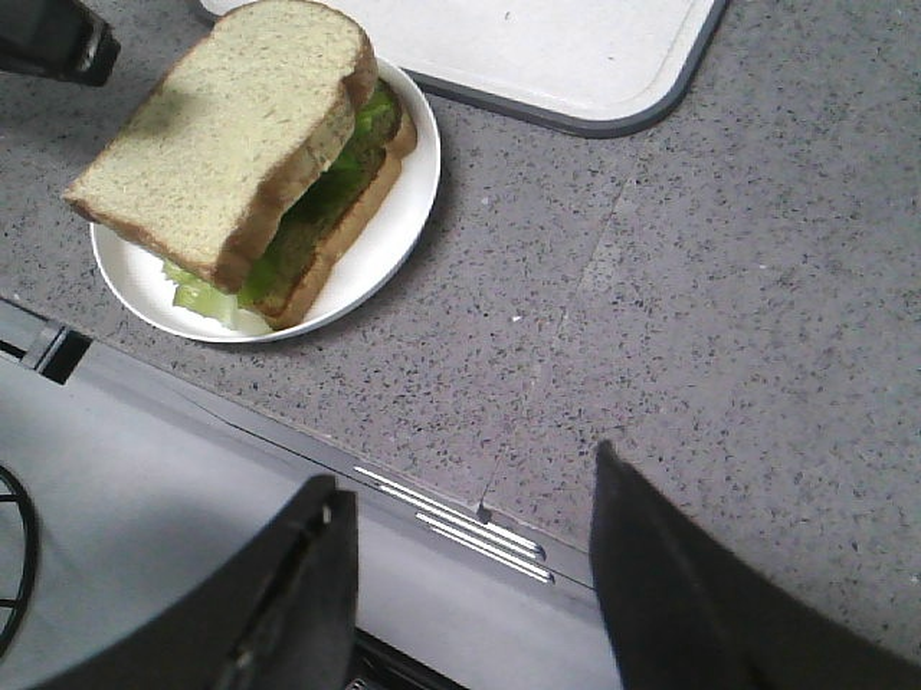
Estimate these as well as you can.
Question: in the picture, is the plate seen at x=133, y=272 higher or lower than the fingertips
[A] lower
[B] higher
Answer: [B] higher

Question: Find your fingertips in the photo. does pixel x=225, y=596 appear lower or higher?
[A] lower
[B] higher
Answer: [A] lower

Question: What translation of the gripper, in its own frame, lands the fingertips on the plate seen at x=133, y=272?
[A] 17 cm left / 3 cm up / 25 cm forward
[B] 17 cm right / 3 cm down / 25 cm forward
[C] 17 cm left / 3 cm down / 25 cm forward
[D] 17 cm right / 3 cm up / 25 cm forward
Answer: [C] 17 cm left / 3 cm down / 25 cm forward

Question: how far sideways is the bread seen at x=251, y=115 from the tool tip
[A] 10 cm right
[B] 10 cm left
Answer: [B] 10 cm left

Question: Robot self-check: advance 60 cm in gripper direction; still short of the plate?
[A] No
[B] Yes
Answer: [A] No

